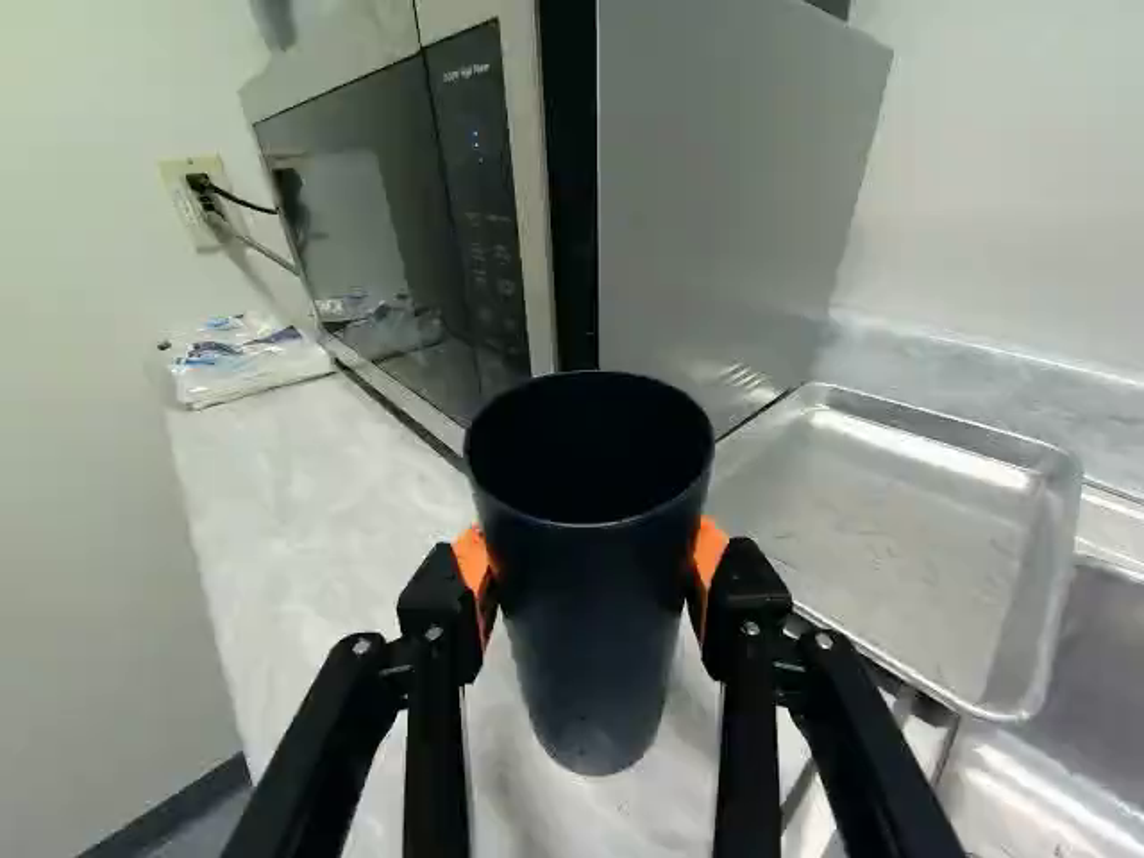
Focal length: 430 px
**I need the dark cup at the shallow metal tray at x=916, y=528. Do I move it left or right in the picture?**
right

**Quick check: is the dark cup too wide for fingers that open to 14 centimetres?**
no

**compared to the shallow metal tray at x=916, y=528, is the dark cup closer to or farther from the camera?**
closer

